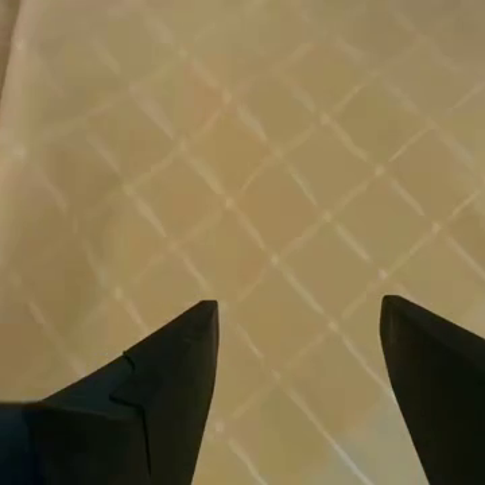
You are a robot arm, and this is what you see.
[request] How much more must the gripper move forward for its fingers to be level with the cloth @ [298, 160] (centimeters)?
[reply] Looking down the gripper's axis, the fingertips are behind the cloth @ [298, 160] by 10.3 cm.
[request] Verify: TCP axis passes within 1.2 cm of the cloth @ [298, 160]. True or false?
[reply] False.
